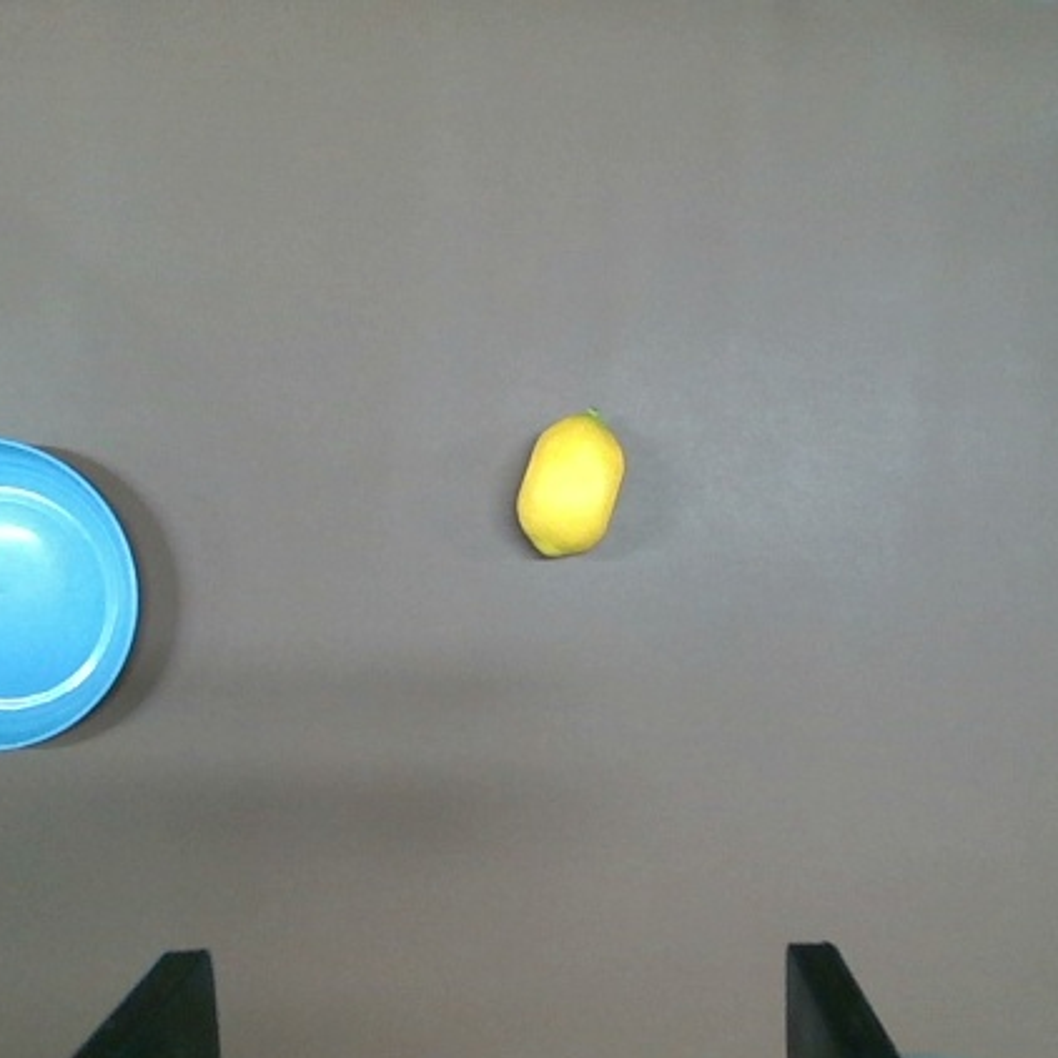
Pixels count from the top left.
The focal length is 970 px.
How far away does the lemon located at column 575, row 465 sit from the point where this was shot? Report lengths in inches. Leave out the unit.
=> 22.0
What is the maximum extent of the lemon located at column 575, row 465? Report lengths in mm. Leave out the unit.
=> 89
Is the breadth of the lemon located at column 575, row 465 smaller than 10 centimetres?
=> Yes
